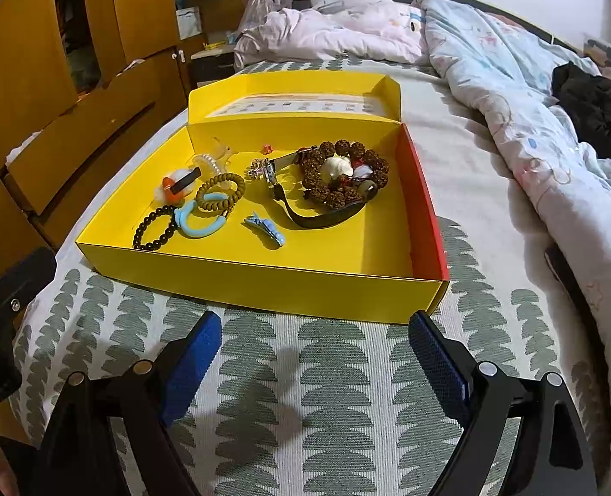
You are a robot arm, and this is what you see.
Find which of the surface at column 411, row 461 and the surface at column 247, row 180 lies farther from the camera.
surface at column 247, row 180
How far away does the surface at column 261, row 69 sit from the point where this was shot? Measure in m. Number only.
0.709
Which sits closer to the camera, the surface at column 261, row 107 or the surface at column 168, row 290, in this frame?
surface at column 168, row 290
